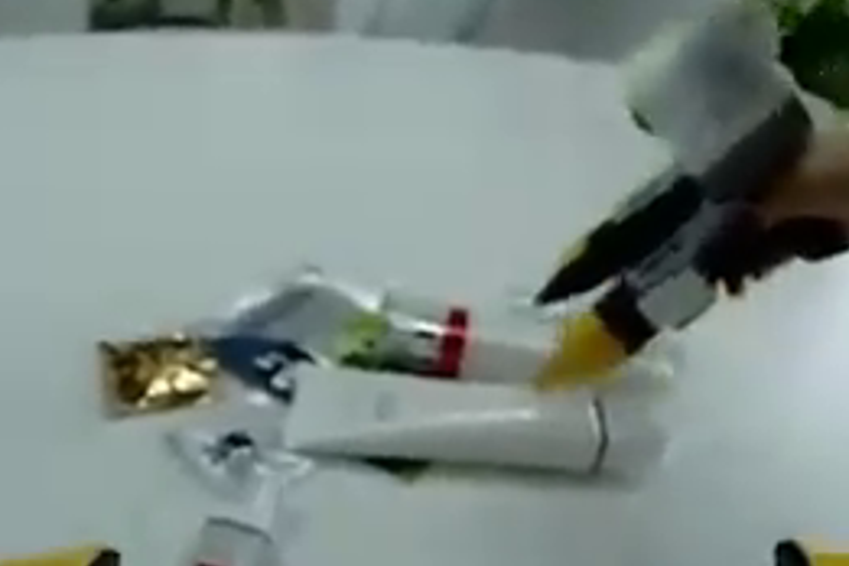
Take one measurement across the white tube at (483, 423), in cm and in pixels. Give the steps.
True size ≈ 18.9 cm
Edges: (292, 408), (662, 437)
Apparent size = √((662 - 292)² + (437 - 408)²) = 371 px
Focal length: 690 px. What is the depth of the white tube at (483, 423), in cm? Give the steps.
Distance = focal length · true size / apparent size = 690 · 18.9 / 371 = 35.2 cm
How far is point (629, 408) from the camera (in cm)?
35.0
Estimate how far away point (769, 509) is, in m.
0.331
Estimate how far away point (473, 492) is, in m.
0.317
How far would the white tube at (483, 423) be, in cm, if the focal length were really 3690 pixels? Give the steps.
Distance = focal length · true size / apparent size = 3690 · 18.9 / 371 = 188.0 cm
